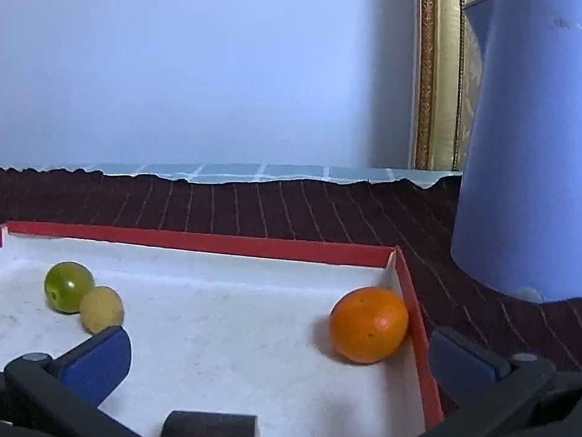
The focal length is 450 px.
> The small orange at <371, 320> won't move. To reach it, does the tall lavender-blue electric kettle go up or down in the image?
down
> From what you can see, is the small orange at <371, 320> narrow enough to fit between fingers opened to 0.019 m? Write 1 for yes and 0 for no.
0
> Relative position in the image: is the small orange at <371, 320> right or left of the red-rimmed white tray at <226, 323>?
right
